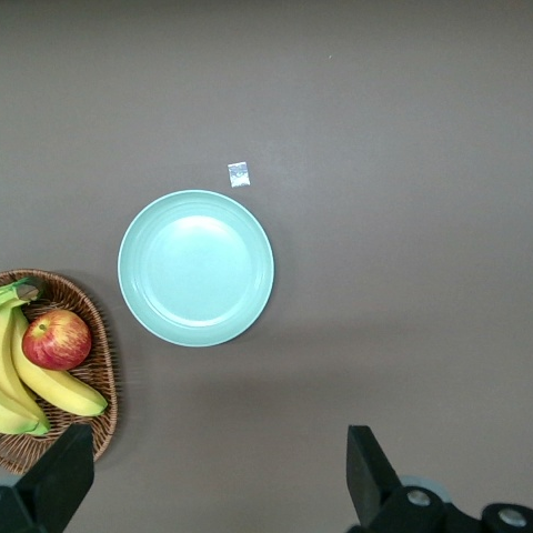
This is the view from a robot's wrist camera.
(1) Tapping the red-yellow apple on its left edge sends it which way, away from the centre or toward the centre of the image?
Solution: toward the centre
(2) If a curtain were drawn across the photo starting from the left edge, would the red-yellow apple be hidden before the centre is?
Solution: yes
